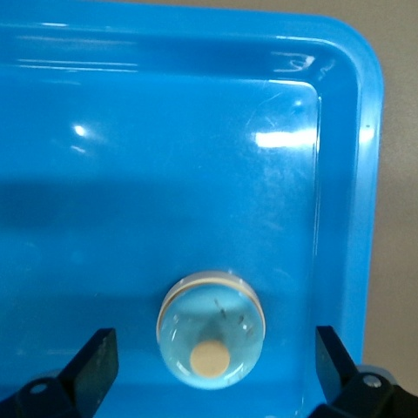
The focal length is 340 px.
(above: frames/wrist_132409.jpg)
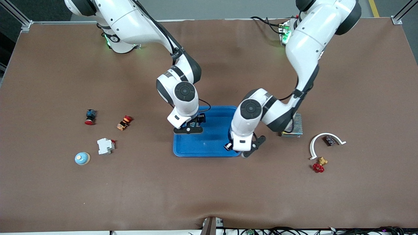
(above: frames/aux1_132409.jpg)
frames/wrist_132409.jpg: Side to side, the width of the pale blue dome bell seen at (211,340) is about 6.1 cm.
